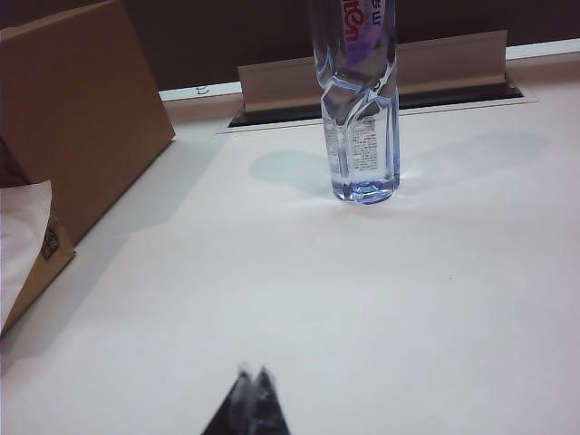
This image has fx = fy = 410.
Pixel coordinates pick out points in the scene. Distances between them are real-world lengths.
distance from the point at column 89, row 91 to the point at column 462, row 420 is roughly 0.41 metres
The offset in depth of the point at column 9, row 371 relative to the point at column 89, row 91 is -0.13 metres.
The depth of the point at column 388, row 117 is 0.33 metres.
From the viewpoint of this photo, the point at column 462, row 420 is 0.20 metres away.
